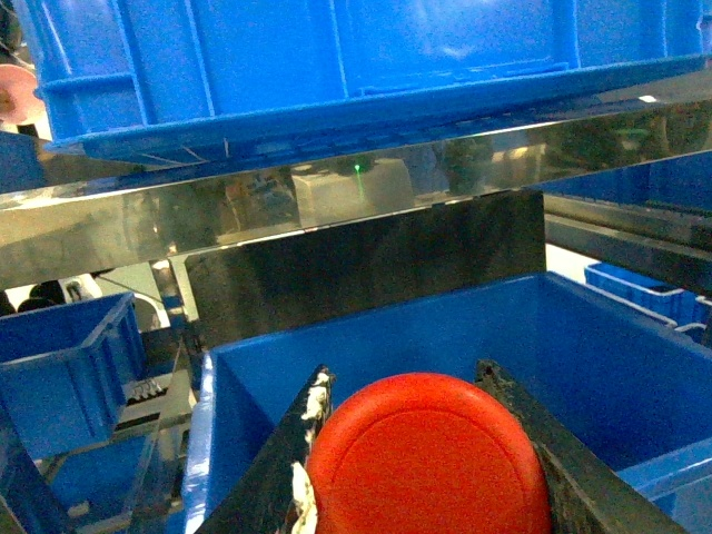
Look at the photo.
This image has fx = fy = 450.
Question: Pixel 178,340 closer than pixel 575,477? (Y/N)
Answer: N

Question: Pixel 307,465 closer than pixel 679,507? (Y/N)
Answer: Y

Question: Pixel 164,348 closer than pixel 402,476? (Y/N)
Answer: N

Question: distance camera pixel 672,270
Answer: about 63.0cm

